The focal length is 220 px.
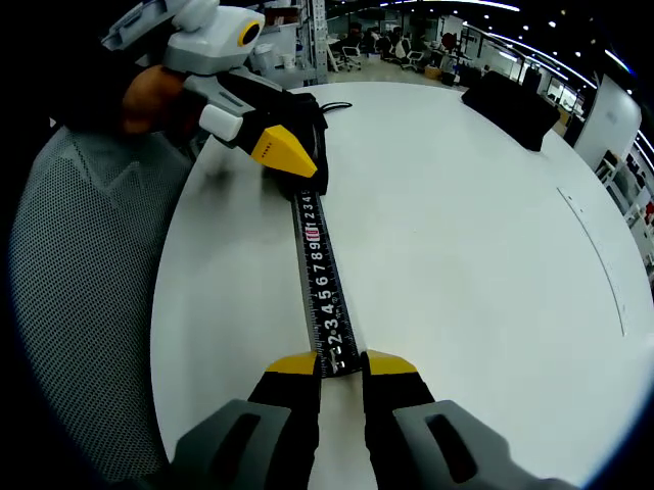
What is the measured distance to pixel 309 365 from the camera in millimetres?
87

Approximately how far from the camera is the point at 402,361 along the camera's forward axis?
89 mm

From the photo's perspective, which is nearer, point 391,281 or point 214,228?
point 391,281

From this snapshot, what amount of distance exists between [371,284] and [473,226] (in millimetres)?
119

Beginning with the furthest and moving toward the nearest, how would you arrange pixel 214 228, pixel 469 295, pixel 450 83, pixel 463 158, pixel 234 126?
pixel 450 83, pixel 463 158, pixel 214 228, pixel 469 295, pixel 234 126

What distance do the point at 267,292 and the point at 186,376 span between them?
0.096 meters

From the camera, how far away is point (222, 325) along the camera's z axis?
0.448ft

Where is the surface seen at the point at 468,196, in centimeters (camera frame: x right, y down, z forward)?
(14.3, -5.9, 19.7)

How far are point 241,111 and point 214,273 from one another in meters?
0.128

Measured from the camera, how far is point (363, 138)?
0.841ft

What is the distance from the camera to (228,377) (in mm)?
116

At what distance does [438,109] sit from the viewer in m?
0.334

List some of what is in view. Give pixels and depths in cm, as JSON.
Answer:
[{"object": "blade", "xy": [319, 270], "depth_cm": 14.2}]

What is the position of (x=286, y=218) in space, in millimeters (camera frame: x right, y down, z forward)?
(-43, -28, 186)

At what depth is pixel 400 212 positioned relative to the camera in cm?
18.6

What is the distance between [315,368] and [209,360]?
9.2cm

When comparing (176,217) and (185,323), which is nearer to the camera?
(185,323)

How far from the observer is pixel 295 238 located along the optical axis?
0.172 meters
